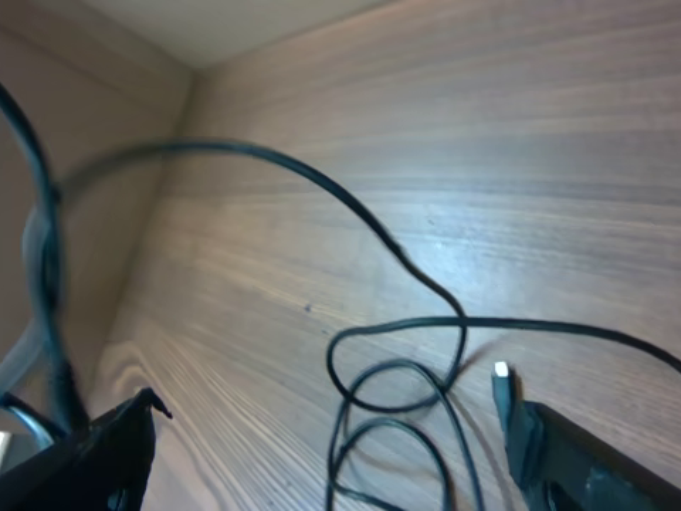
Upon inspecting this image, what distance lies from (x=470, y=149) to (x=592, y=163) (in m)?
0.11

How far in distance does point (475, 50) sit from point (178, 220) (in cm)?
58.5

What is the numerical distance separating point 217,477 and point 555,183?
1.600ft

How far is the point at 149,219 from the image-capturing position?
36.52 inches

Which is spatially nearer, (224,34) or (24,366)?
(224,34)

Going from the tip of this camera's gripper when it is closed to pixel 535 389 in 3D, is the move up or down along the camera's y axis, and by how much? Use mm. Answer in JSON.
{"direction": "down", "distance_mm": 59}

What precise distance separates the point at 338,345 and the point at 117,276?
2.073 ft

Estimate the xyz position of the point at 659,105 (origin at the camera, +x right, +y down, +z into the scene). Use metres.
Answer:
(0.217, -0.102, 0.311)

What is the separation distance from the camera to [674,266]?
281mm

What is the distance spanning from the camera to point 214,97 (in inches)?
33.52

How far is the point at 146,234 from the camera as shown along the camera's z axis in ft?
3.00

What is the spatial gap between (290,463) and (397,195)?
29.4cm

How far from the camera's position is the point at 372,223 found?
470 millimetres

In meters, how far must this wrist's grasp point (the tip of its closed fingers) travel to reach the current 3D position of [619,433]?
0.26

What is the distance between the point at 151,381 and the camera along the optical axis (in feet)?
2.41

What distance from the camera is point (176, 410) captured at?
0.65 meters

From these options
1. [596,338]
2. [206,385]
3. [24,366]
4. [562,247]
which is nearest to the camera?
[596,338]

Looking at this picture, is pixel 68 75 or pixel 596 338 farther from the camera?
pixel 68 75

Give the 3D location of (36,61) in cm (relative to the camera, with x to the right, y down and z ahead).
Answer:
(-52.0, -33.1, 77.5)

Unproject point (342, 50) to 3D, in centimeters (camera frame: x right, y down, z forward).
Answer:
(0.3, -26.7, 59.6)

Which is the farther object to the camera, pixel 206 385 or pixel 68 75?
pixel 68 75

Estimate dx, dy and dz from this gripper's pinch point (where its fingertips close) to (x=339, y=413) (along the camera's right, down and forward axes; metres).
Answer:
(0.000, 0.116, 0.345)

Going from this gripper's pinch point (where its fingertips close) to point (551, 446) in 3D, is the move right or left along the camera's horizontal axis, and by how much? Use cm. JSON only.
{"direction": "right", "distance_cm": 3.8}

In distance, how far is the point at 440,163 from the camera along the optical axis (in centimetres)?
43.4

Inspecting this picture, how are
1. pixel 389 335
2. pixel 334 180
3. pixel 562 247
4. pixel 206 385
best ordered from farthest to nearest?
1. pixel 206 385
2. pixel 334 180
3. pixel 389 335
4. pixel 562 247

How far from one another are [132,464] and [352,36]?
0.60 metres

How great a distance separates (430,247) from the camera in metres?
0.42
